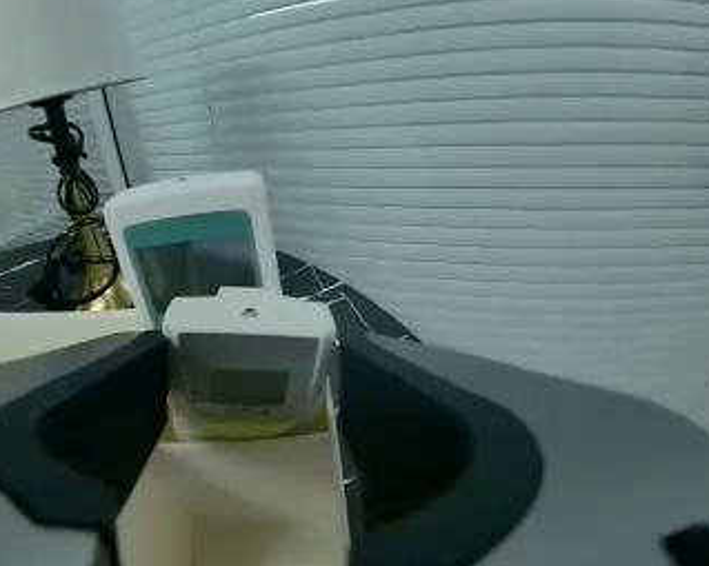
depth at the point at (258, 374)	94mm
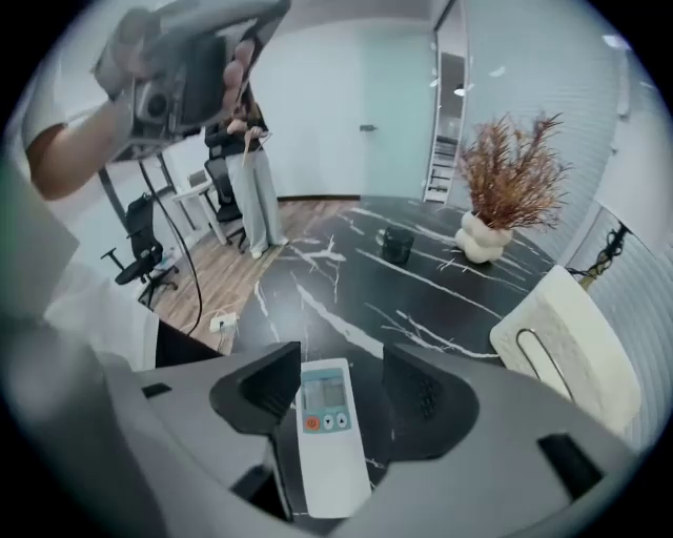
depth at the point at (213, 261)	1587mm
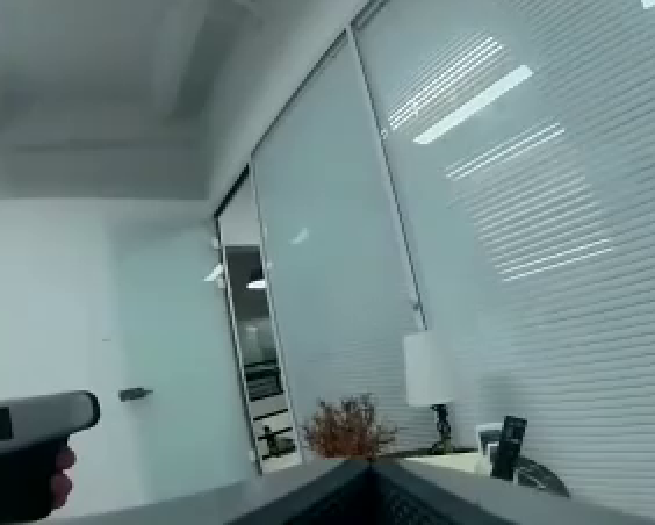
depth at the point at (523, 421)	563mm
